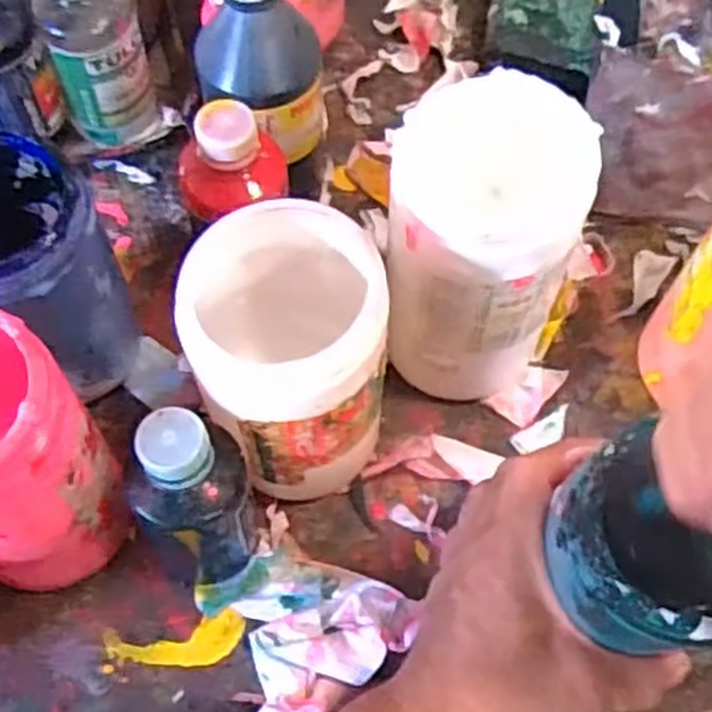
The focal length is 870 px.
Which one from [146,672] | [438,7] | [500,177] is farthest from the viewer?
[438,7]

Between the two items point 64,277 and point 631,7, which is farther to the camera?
point 631,7

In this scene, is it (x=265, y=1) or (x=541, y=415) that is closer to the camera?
(x=265, y=1)

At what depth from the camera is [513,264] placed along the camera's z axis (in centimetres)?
42.1

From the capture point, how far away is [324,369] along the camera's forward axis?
0.377 meters

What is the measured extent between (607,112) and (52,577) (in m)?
0.473

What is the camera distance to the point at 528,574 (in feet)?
1.257

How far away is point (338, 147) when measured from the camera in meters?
0.648

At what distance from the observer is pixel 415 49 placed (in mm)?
671

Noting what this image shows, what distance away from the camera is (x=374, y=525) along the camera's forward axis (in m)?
0.507

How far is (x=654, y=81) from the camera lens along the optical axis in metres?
0.651

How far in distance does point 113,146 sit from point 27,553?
333 mm

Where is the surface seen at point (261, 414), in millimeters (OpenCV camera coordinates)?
(-43, 27, 392)

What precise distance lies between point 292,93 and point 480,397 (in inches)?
8.27

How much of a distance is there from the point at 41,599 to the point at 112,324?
0.160m

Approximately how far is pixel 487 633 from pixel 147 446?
0.561 ft

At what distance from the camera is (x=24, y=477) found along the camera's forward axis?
0.360 m

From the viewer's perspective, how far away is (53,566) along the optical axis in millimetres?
432

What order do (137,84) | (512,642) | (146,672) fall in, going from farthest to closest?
(137,84) > (146,672) > (512,642)

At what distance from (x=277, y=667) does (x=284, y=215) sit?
0.245 meters

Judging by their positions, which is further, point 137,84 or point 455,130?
point 137,84

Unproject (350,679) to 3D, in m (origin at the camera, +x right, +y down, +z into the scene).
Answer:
(-0.003, 0.175, 0.456)

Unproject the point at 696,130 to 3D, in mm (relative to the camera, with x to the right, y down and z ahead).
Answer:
(233, -151, 635)
